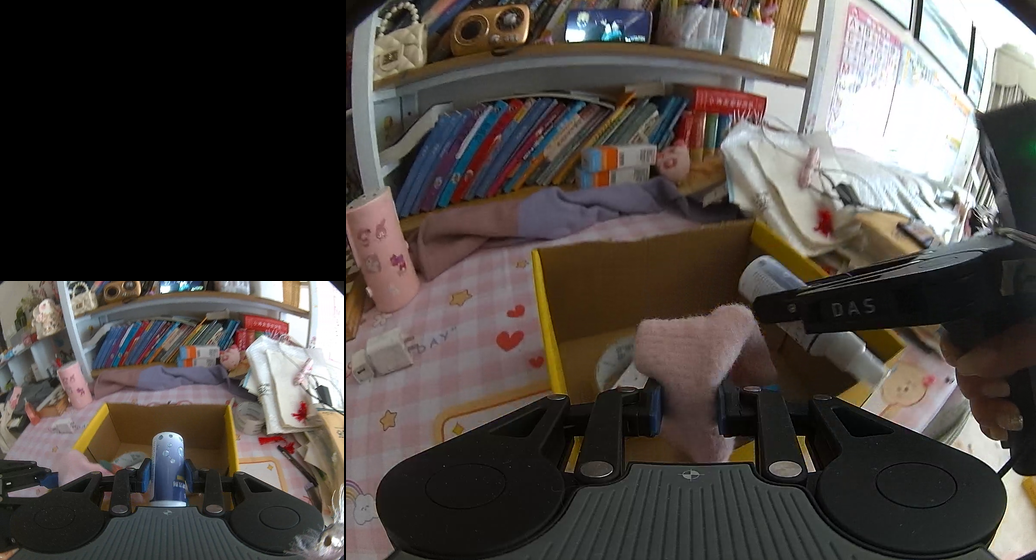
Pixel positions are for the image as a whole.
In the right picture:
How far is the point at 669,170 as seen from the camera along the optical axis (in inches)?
23.48

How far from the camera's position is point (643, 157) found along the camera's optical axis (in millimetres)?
588

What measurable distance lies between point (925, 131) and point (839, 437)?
218.0cm

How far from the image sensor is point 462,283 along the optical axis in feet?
1.220

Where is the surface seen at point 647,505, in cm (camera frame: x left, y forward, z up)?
(0.8, 5.0, -3.8)

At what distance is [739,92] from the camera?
673mm

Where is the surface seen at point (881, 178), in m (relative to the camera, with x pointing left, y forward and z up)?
(-0.799, 1.128, 0.503)

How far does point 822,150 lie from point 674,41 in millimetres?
392

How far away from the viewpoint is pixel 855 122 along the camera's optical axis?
1125 mm

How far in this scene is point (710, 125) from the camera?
2.322ft

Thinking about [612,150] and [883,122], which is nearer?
[612,150]

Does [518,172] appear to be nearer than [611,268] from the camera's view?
No

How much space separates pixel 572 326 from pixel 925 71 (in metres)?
2.073

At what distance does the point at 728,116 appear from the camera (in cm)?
71.3

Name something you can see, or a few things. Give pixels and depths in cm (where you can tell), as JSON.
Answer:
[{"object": "white charger", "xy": [382, 354]}, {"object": "bottle", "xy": [772, 277]}, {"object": "yellow cardboard box", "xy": [542, 311], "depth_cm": 19.1}, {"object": "pink checked tablecloth", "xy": [466, 336], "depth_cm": 30.3}, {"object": "fluffy pink sock", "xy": [698, 357], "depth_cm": 11.4}]

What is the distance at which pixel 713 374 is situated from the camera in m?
0.111

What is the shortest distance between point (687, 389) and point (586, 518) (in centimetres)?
6.8
